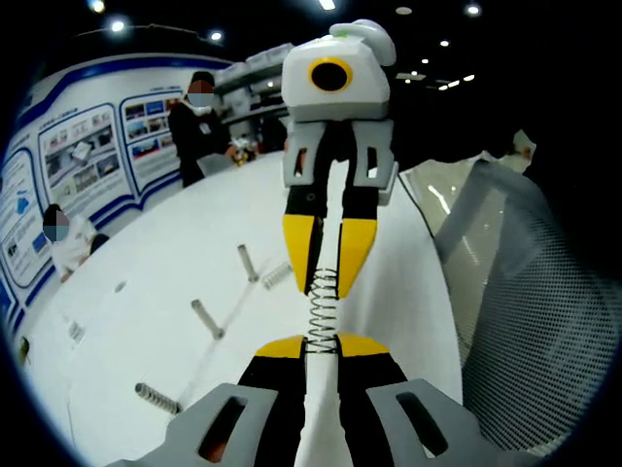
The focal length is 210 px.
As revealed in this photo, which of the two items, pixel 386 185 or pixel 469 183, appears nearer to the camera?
pixel 386 185

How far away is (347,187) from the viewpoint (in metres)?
0.125

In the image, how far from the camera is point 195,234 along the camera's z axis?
447 mm

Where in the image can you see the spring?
[322, 312]

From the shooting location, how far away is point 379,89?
0.345 ft

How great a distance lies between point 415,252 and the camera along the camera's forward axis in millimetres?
288

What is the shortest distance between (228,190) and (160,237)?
364mm

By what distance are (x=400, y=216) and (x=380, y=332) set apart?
26.8 cm

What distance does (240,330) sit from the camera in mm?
212

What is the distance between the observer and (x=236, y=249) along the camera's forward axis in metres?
0.366

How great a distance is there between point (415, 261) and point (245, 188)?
2.177ft

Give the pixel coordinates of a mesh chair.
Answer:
(525, 291)

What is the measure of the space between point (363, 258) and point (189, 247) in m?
0.421

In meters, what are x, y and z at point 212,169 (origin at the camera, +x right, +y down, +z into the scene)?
(-0.723, -0.484, 1.264)

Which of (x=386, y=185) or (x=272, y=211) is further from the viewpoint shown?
(x=272, y=211)

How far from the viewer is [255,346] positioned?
0.628ft

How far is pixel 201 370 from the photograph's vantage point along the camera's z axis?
163 mm

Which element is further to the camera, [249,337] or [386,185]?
[249,337]

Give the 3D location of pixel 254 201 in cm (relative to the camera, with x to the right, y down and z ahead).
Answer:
(-17.9, -10.8, 57.9)
